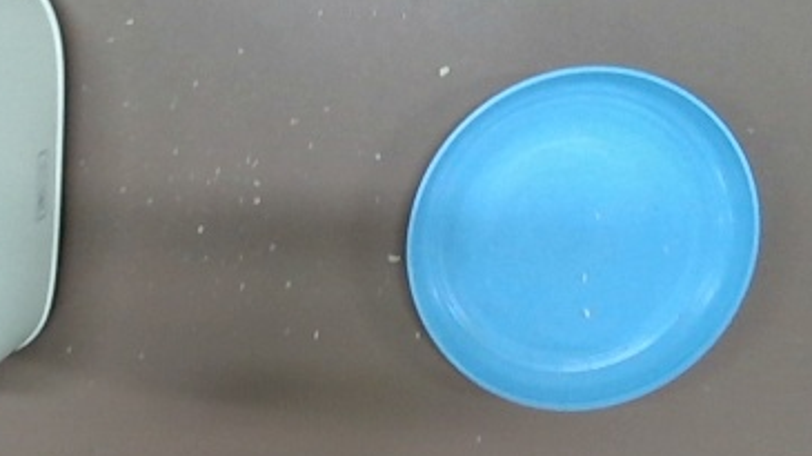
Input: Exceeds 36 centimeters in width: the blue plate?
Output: no
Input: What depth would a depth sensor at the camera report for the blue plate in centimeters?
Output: 50.6 centimeters
